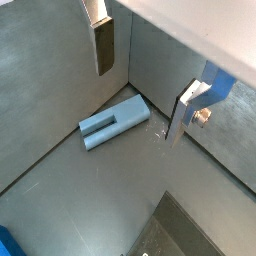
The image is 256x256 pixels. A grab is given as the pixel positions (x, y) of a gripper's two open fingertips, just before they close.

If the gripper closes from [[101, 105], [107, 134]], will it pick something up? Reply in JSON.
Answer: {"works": false, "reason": "finger_hits_object"}

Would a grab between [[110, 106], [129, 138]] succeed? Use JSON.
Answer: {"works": true}

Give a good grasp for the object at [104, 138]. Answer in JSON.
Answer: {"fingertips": [[109, 106], [124, 141]]}

